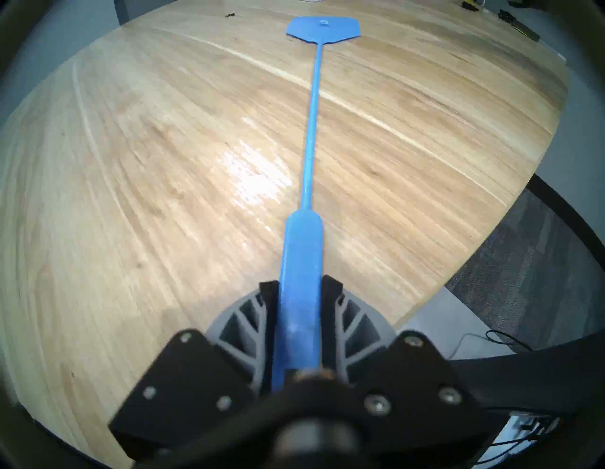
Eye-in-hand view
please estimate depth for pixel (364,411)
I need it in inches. around 1.9 in
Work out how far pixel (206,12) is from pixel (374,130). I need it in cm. around 52.6 cm
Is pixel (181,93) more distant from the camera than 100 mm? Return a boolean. true
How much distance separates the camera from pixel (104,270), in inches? around 5.0 in
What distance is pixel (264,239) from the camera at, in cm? around 13.4 cm
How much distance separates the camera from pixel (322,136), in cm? around 17.5 cm
